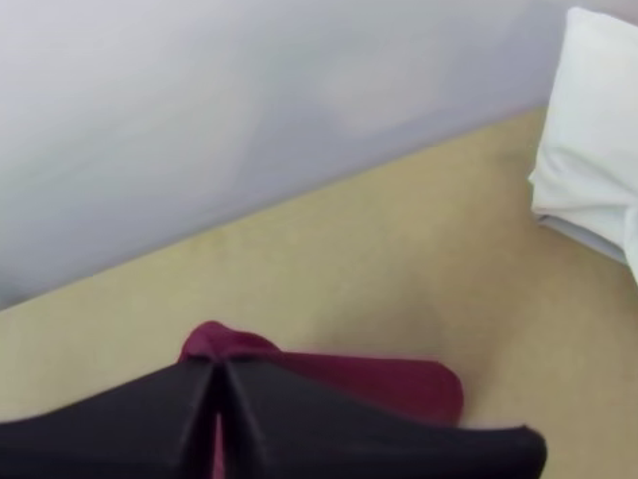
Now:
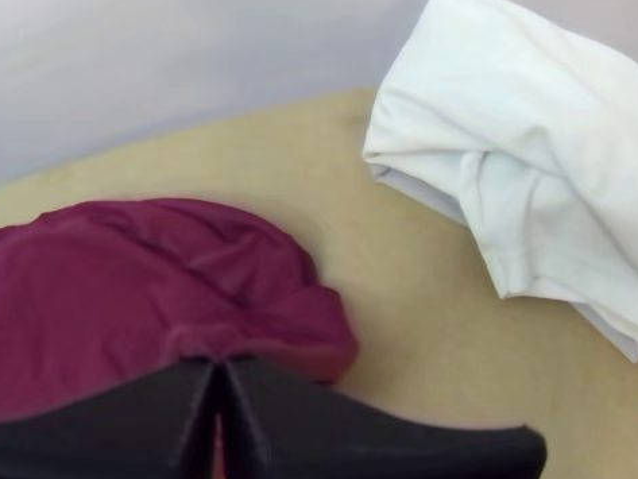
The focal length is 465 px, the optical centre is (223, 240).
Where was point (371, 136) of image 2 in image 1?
[540, 192]
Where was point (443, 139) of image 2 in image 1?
[608, 196]
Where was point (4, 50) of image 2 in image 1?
[126, 116]
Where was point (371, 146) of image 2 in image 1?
[541, 201]
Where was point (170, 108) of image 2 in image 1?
[306, 151]
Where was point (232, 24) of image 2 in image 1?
[364, 64]
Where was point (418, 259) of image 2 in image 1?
[583, 301]
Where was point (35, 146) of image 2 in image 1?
[166, 203]
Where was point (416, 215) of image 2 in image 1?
[576, 255]
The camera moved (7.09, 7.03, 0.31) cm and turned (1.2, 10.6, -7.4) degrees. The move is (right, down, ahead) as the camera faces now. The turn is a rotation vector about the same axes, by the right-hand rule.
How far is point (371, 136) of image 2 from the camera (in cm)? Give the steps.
Same point in image 1: (540, 192)
Lens distortion: too large to triangulate
Depth by eye: about 31.4 cm
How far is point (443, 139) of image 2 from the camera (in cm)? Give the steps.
Same point in image 1: (608, 196)
Lens distortion: too large to triangulate
Depth by eye: about 26.8 cm
